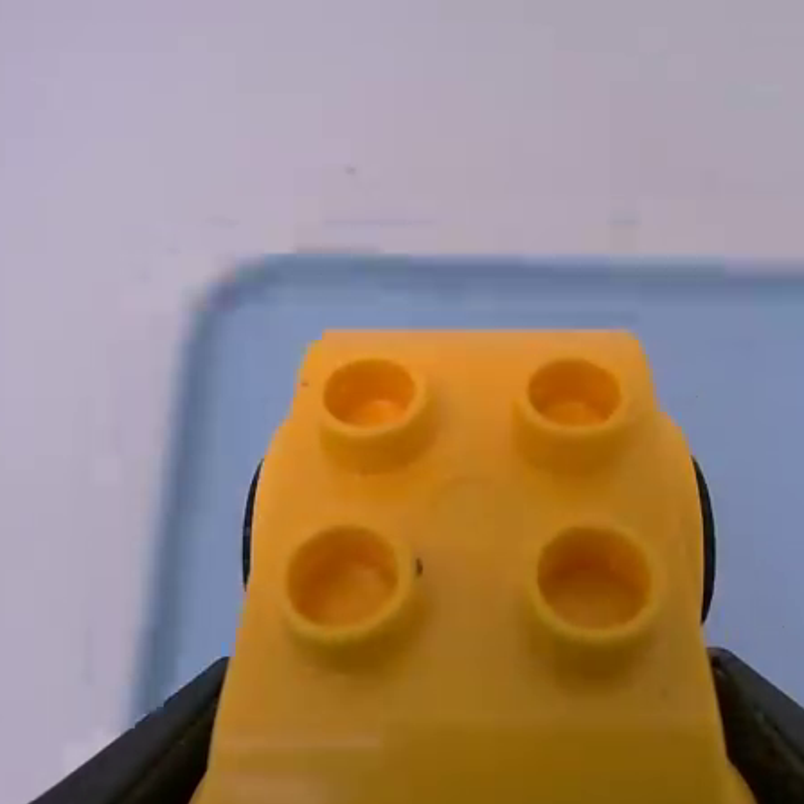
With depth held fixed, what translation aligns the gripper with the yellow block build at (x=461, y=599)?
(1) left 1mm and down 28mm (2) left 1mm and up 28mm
(2)
